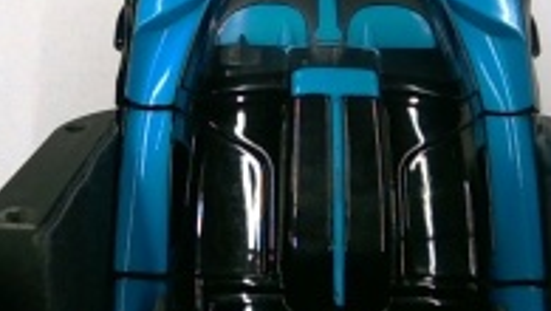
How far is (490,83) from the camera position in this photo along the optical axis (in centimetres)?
8.5

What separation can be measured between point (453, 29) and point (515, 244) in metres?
0.030

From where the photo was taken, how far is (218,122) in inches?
3.25

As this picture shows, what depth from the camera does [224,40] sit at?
8.5 centimetres

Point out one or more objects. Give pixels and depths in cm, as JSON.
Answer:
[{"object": "blue toy car", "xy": [326, 91], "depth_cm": 8.1}]

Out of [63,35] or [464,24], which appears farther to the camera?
[63,35]

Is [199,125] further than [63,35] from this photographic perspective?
No

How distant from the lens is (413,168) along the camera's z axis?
0.081 m

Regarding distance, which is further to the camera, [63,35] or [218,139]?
[63,35]

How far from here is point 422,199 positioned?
8.1 cm

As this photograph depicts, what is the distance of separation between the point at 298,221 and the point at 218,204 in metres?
0.011

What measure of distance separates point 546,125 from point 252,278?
45 millimetres

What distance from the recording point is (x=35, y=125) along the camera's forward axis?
167 mm

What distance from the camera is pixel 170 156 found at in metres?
0.083

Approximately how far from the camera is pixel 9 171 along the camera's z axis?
16.4cm

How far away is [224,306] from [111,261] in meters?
0.016

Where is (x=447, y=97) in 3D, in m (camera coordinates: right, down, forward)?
(0.023, -0.008, 0.084)

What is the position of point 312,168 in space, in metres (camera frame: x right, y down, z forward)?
(0.005, 0.001, 0.079)
